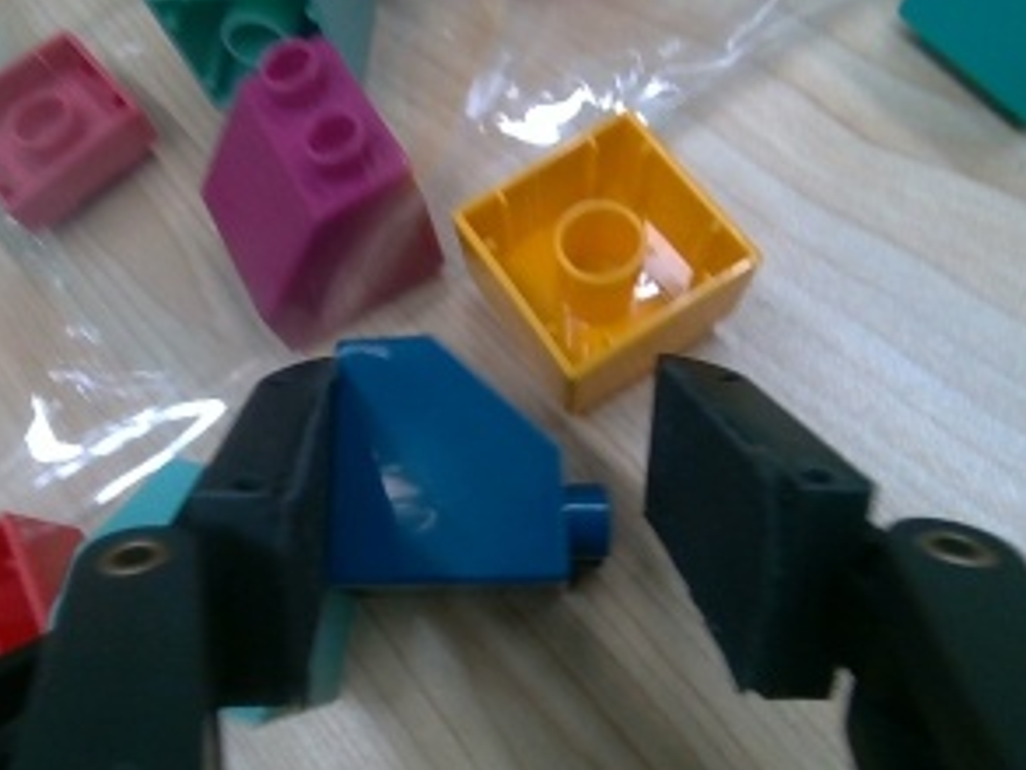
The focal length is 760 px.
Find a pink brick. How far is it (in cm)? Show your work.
Location: (47, 124)
Opposite edges: (4, 68), (99, 194)
Size in the image = √((99 - 4)² + (194 - 68)²) = 158 px
Physical size ≈ 3.3 cm
Depth = focal length × physical size / size in the image = 760 × 3.3 / 158 = 15.9 cm
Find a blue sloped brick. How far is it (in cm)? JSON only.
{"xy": [442, 467], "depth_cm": 8.6}
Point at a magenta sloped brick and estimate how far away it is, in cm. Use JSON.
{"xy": [323, 208], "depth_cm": 10.8}
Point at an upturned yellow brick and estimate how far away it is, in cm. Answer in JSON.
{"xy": [607, 257], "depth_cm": 11.7}
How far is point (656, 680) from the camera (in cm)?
11.0
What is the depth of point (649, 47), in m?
0.145
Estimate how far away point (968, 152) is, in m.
0.128
